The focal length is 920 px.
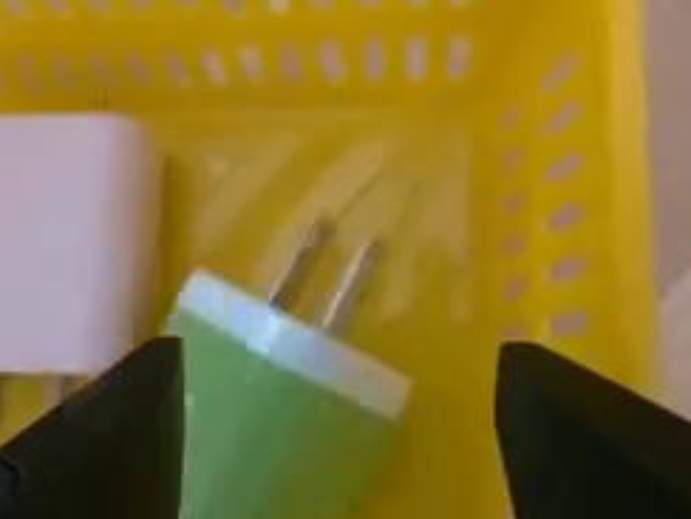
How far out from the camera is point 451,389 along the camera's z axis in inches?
6.48

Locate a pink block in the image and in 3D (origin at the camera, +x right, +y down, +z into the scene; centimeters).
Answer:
[26,242], at (-5.4, -0.3, 15.0)

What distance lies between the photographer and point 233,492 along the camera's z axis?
14.6cm

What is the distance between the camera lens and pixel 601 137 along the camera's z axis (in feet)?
0.401

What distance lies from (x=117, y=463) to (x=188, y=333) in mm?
74

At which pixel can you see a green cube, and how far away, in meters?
(276, 446), 0.146 meters

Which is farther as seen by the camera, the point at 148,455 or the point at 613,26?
the point at 613,26

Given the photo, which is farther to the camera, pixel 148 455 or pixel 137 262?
pixel 137 262

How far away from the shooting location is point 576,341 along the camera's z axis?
0.428 ft

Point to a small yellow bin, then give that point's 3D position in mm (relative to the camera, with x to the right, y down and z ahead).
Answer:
(83, 72), at (-48, -34, 163)

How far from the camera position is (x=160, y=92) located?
168mm

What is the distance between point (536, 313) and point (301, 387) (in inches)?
1.49

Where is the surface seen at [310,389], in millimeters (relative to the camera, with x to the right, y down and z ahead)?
(-6, 20, 145)

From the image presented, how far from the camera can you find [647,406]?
0.089m

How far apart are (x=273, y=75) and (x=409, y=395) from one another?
0.062m

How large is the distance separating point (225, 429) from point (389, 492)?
3.5 centimetres

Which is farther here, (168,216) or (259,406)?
(168,216)

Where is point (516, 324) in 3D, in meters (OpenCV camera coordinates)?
(0.027, 0.010, 0.155)

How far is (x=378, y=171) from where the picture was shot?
171 mm

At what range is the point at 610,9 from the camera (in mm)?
121
